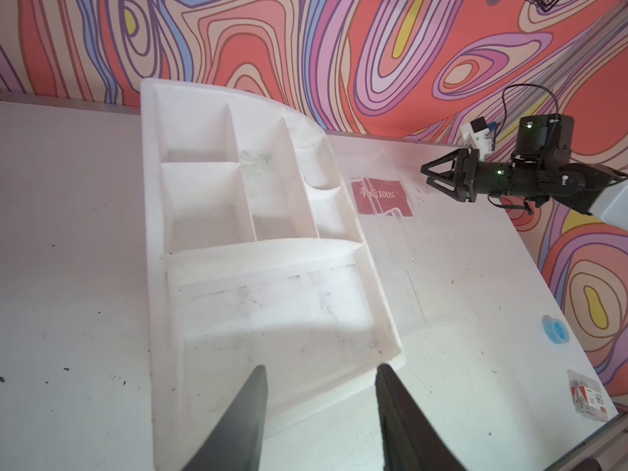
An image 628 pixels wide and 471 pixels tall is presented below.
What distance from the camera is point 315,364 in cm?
20.5

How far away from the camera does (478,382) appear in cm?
47.7

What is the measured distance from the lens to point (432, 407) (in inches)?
16.94

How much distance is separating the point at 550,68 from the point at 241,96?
85.7 cm

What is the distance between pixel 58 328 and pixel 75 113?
0.34m

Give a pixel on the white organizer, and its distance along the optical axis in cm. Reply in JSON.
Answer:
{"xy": [254, 252], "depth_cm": 18.8}

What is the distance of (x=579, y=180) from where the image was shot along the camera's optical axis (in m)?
0.38

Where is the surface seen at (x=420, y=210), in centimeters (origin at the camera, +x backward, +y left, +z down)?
(-62.7, -25.8, -5.7)

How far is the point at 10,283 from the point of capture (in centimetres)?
33.1

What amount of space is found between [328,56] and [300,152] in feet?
1.15

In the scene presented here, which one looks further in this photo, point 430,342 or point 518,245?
point 518,245

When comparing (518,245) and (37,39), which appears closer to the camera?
(37,39)

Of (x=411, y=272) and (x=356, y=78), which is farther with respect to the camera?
(x=356, y=78)

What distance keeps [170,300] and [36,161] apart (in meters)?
0.45

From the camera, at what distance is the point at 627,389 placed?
0.58m

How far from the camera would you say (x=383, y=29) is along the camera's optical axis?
502 mm

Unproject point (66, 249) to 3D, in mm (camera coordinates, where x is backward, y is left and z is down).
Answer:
(-364, 331, 18)

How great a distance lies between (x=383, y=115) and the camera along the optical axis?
26.76 inches
